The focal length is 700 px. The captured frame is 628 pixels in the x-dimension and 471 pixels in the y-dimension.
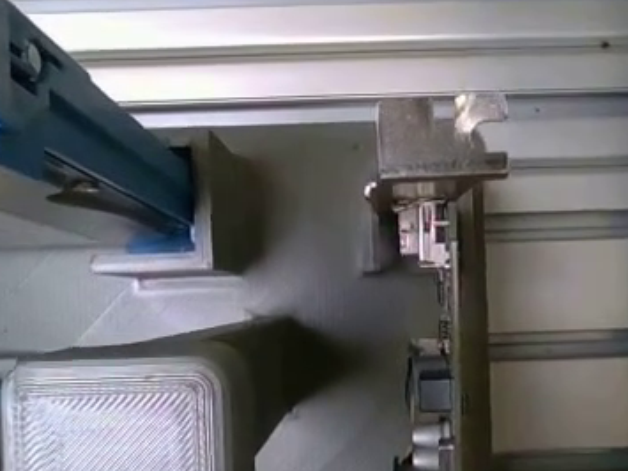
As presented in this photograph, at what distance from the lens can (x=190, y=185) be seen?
0.19m

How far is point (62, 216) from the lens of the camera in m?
0.16

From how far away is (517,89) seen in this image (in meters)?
0.23

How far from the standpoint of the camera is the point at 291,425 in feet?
0.71

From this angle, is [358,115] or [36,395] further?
[358,115]

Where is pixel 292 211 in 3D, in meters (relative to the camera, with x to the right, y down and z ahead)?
(-0.006, -0.007, 0.225)

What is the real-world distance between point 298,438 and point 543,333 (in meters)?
0.09

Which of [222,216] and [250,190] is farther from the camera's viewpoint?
[250,190]

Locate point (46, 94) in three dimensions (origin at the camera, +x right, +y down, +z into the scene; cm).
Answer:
(-3.8, -2.0, 10.7)

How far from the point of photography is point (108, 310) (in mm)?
225

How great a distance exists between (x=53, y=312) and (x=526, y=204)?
15.5 cm

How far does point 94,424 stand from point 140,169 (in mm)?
79

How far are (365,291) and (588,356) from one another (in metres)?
0.08

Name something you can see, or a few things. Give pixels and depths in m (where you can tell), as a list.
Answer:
- ribbed grey block (122, 468): 0.081 m
- gpu (476, 372)

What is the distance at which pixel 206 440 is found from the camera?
0.268 feet

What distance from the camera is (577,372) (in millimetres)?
217

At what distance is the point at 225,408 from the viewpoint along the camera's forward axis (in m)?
0.08
